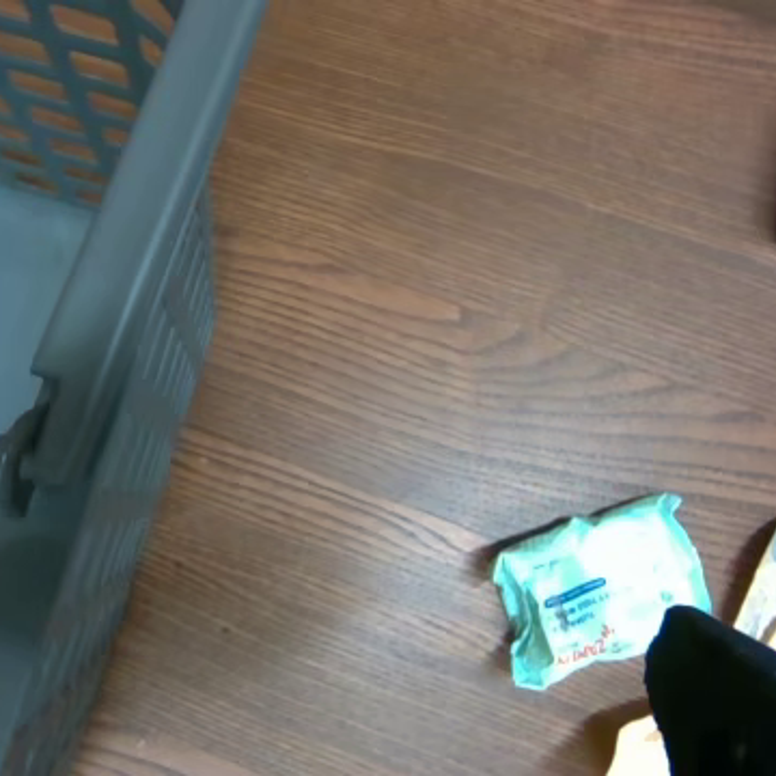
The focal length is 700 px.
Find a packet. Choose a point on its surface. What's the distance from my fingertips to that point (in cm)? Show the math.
Where the fingertips would meet: pixel (303, 638), depth ≈ 9.5 cm
Packet: pixel (593, 578), depth ≈ 36.6 cm
Forward = object depth - fingertip depth = 36.6 - 9.5 = 27.1 cm
Right of the fingertips ≈ 14.9 cm
Down from the fingertips ≈ 6.5 cm
Straight-line distance = √(forward² + right² + down²) = √(27.1² + 14.9² + 6.5²) = 31.6 cm
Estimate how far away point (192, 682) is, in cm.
38.1
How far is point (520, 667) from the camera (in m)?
0.362
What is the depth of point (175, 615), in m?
0.387
